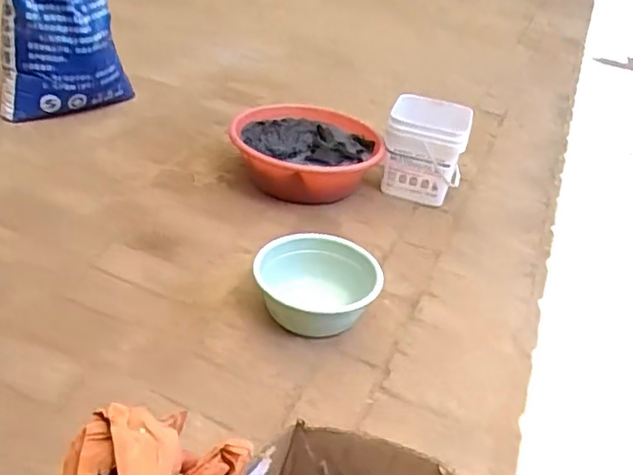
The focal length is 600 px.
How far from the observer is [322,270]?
1.342m

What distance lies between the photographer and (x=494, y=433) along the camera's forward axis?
3.559ft

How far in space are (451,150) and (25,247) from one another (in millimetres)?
1119

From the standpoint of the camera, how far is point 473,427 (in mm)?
1090

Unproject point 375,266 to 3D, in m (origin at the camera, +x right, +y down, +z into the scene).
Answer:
(0.126, 0.062, 1.268)

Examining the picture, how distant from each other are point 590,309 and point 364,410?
0.750 meters

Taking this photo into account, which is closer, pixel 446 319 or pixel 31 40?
pixel 446 319

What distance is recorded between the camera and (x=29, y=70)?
1.838m

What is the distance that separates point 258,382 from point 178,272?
1.265 feet

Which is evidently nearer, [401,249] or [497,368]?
[497,368]

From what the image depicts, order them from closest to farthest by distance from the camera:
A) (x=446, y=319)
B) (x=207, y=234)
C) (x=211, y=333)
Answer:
1. (x=211, y=333)
2. (x=446, y=319)
3. (x=207, y=234)

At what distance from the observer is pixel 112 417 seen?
0.339 m

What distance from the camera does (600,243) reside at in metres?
1.726

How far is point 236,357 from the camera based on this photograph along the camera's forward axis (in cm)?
116.9

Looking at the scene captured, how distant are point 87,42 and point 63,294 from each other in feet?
3.023

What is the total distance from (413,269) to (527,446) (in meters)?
0.537

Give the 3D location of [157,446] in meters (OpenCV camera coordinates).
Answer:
(-0.091, 0.120, 0.341)

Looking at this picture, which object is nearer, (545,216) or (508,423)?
(508,423)

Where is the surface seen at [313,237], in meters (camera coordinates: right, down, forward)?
(-0.008, -0.001, 1.352)

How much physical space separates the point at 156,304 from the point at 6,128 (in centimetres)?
105.4

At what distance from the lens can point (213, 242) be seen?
147.9 centimetres

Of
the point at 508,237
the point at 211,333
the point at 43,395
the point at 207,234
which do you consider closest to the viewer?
the point at 43,395

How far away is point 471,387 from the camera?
1.185m
